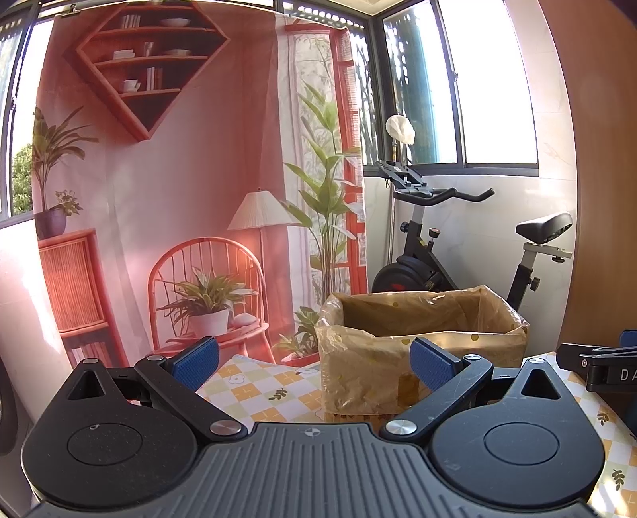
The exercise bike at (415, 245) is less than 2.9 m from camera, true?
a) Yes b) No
a
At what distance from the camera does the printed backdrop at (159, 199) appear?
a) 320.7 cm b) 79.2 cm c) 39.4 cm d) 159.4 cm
b
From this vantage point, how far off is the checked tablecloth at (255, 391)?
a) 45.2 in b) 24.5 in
b
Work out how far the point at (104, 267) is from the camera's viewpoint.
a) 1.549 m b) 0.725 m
b
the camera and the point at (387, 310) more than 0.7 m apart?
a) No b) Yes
a
